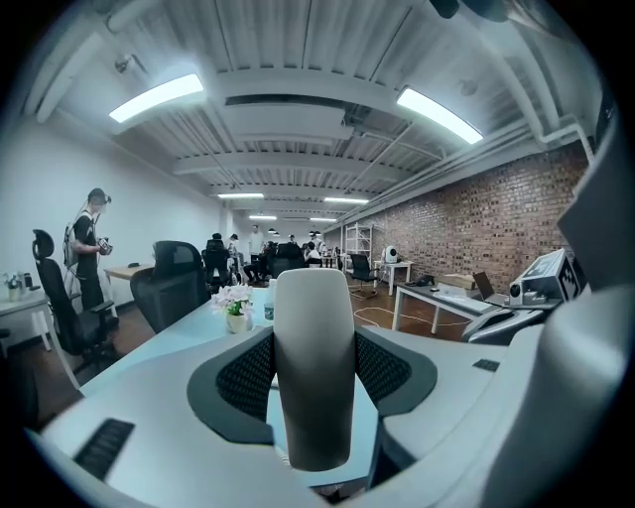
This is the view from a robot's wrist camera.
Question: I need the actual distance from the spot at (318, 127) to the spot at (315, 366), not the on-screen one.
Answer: Around 2.31 meters, point to point.

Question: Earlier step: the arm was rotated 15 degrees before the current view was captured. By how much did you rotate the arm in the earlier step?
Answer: I rotated the arm by 15 degrees.

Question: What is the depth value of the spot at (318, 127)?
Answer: 1.62 meters or so.

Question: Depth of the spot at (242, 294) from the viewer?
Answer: Somewhere near 0.55 meters.

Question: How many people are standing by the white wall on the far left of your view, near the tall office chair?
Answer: There is one person standing there.

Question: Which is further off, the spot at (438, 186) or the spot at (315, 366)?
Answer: The spot at (438, 186) is the farther one.

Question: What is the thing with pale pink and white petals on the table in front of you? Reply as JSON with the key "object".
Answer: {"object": "potted flowers"}

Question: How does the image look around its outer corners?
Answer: Dark, with fisheye vignetting

